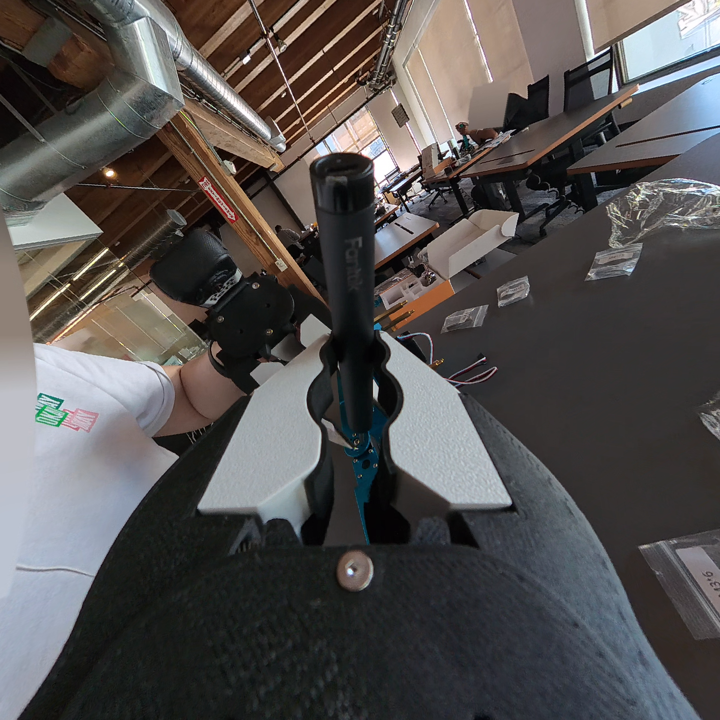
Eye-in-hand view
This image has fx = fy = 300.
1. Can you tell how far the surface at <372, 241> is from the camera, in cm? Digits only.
9.0
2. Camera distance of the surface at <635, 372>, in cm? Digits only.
23.2
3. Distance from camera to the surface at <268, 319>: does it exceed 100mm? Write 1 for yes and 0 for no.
1
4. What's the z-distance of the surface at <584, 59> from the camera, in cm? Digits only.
343.9
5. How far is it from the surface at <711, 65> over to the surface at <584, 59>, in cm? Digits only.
127.7
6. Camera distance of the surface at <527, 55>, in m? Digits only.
4.057
